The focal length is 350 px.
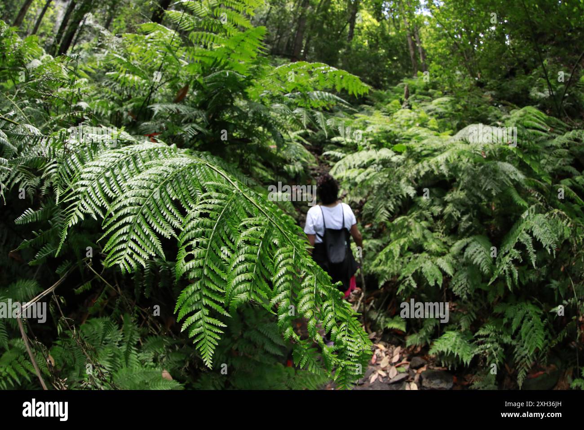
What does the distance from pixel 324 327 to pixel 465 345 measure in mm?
3028

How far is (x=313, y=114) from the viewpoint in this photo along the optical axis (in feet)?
9.19

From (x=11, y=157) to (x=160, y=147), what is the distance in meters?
0.70

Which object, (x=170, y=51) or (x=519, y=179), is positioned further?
(x=519, y=179)

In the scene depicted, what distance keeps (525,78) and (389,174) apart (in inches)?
141

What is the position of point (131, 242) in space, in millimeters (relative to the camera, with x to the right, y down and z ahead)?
(-549, 94, 1198)

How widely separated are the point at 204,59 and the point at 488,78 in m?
6.37

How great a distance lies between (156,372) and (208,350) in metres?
0.98

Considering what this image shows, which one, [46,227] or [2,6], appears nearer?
[46,227]

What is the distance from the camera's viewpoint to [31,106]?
2207 mm

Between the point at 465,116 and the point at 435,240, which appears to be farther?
the point at 465,116

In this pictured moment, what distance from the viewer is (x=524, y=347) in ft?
11.1

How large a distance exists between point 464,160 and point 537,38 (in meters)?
3.89

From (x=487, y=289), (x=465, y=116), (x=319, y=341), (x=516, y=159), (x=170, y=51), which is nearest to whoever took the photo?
(x=319, y=341)

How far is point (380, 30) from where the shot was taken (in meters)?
11.8

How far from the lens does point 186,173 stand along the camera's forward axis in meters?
1.50

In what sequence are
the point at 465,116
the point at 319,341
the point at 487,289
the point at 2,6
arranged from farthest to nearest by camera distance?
the point at 2,6
the point at 465,116
the point at 487,289
the point at 319,341

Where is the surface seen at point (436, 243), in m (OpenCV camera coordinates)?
(1.79, 0.35, 4.33)

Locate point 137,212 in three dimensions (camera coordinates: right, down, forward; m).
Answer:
(-0.56, -0.01, 1.28)

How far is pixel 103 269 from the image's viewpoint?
71.6 inches

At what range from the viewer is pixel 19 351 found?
1707 mm

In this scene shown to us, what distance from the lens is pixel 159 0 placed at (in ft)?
14.9

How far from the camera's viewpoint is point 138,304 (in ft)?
7.13
